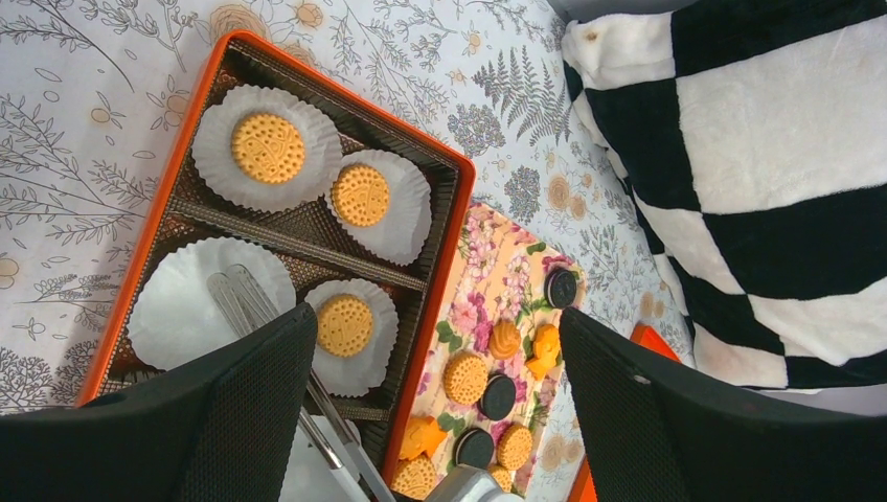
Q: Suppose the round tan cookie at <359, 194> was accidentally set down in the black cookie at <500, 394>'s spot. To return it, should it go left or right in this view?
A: left
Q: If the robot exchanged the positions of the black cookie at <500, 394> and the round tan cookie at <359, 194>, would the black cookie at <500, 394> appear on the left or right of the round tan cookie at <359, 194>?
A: left
